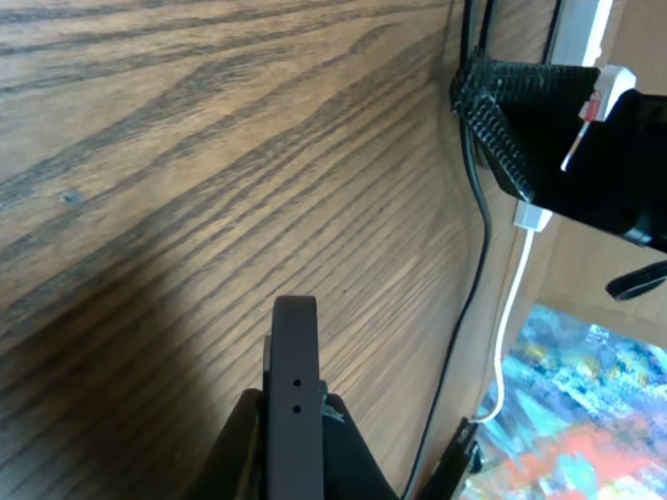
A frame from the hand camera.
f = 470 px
Operator: How far does the camera sit from the spot at pixel (571, 85)? Answer in a sentence.
Robot: The spot at pixel (571, 85) sits about 219 mm away.
Operator: Give me the range from the camera to the spot at pixel (651, 346). Tell me briefly.
Robot: Somewhere near 868 mm.
Operator: depth of the spot at pixel (181, 36)
Answer in a sentence.
Robot: The camera is 96 mm from the spot at pixel (181, 36).
Operator: Estimate the distance between the camera and the spot at pixel (332, 382). Tell me briefly.
Robot: Somewhere near 219 mm.
